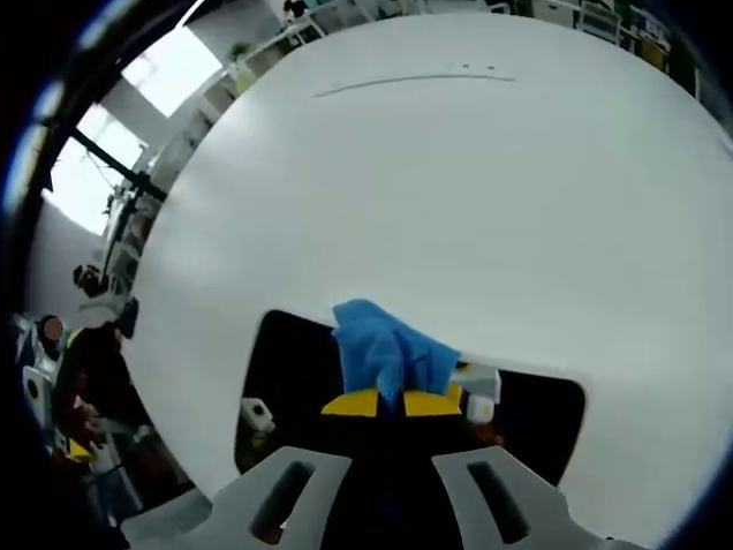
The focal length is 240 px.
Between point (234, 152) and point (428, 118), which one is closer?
point (428, 118)

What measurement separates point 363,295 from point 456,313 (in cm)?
6.1

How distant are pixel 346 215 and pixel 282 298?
0.082m

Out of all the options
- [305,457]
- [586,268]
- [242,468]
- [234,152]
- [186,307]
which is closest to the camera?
[305,457]

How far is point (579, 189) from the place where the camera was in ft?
0.404

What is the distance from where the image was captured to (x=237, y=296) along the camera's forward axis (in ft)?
0.676

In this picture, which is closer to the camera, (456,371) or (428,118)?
(456,371)

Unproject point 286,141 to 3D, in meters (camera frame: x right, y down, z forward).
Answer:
(-0.108, -0.177, 0.276)

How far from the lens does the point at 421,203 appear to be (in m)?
0.167

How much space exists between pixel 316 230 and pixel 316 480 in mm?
176

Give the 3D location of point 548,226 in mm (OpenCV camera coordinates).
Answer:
(120, -33, 127)

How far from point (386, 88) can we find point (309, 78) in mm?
241

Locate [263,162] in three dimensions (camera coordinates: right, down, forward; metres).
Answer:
(-0.138, -0.150, 0.278)

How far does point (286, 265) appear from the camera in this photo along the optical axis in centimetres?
19.4

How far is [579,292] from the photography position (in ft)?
0.349

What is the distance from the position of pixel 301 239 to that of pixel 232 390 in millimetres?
148

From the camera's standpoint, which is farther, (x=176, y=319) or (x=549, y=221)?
(x=176, y=319)

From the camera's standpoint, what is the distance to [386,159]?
7.69 inches

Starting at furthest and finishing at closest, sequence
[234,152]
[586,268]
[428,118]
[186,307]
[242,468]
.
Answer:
[234,152]
[186,307]
[428,118]
[242,468]
[586,268]

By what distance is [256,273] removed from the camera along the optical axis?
0.206m

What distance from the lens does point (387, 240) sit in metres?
0.167

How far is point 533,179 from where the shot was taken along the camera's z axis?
0.141 metres

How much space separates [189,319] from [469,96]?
0.406 meters
